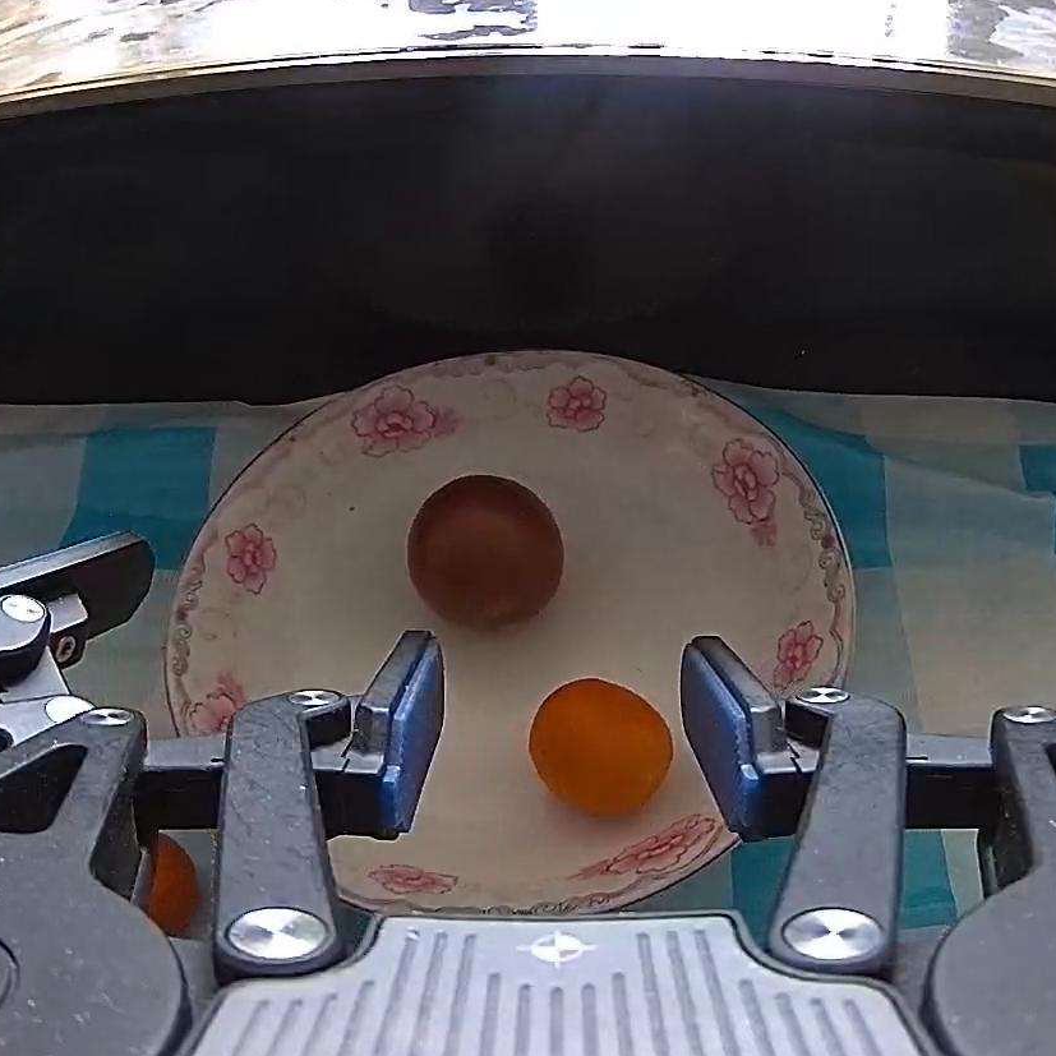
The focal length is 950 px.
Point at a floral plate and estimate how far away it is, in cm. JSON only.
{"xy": [783, 536], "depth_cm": 26.0}
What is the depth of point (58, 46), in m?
0.275
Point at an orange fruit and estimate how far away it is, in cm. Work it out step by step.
Position in the image: (600, 743)
Endpoints: (538, 709), (660, 788)
Size in the image = sqrt((660 - 538)^2 + (788 - 709)^2) = 145 px
Actual size ≈ 3.5 cm
Distance = focal length * actual size / size in the image = 950 * 3.5 / 145 = 22.9 cm
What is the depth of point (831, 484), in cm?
28.5
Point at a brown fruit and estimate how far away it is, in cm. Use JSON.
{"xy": [485, 552], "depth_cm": 24.9}
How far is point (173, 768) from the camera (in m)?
0.087
